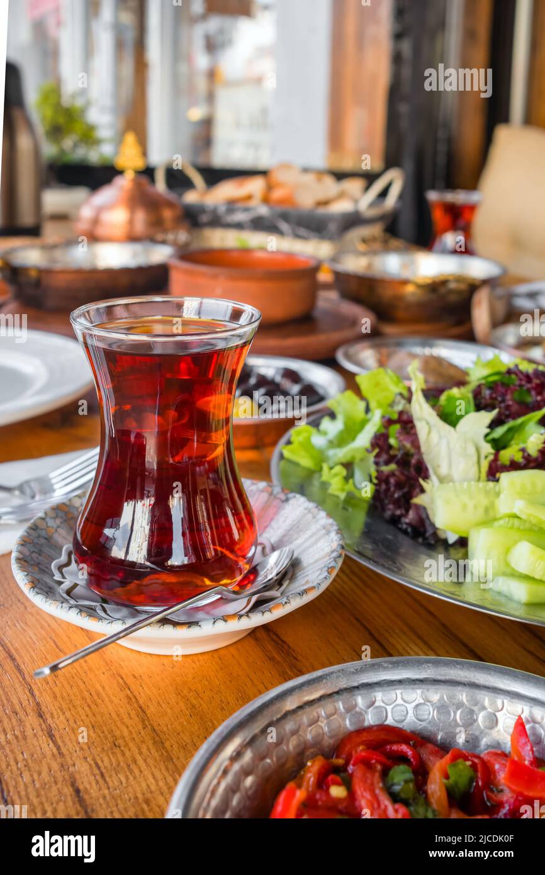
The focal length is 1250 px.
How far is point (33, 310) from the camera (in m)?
0.827
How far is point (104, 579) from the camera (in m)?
0.452
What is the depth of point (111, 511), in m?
0.455
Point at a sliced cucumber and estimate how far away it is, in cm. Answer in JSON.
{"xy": [464, 505], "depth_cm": 50.1}
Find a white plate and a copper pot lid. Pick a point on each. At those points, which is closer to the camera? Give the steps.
White plate: at (201, 632), depth ≈ 43.0 cm
Copper pot lid: at (129, 203), depth ≈ 109.6 cm
Depths: 43.0 < 109.6
Closer to the camera: white plate
